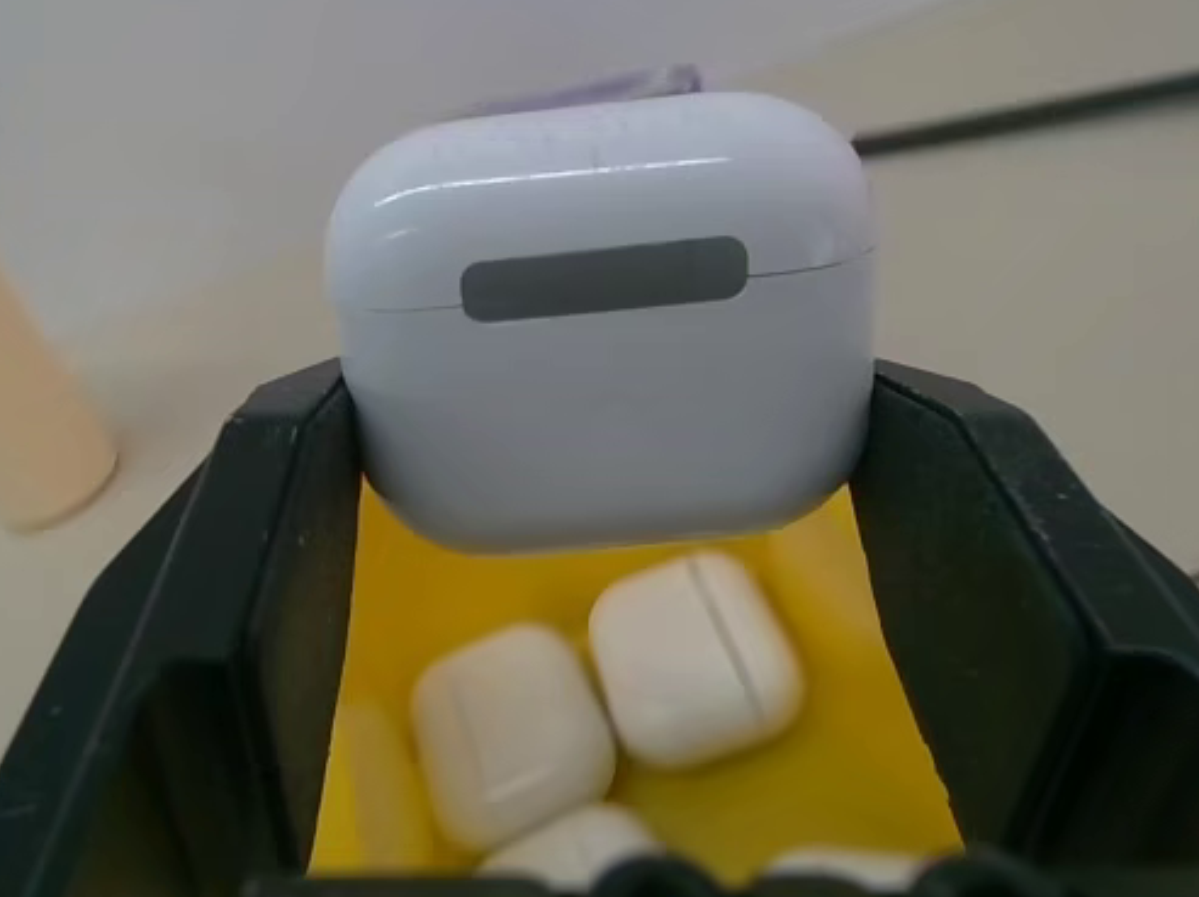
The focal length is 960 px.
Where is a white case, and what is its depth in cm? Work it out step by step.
Pixel: (604, 305)
Opposite edges: (343, 350), (869, 298)
Apparent size = sqrt((869 - 343)^2 + (350 - 298)^2) = 529 px
Physical size: about 4.7 cm
Distance = focal length * physical size / apparent size = 960 * 4.7 / 529 = 8.5 cm
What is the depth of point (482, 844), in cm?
18.8
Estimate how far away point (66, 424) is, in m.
0.366
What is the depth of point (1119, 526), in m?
0.065
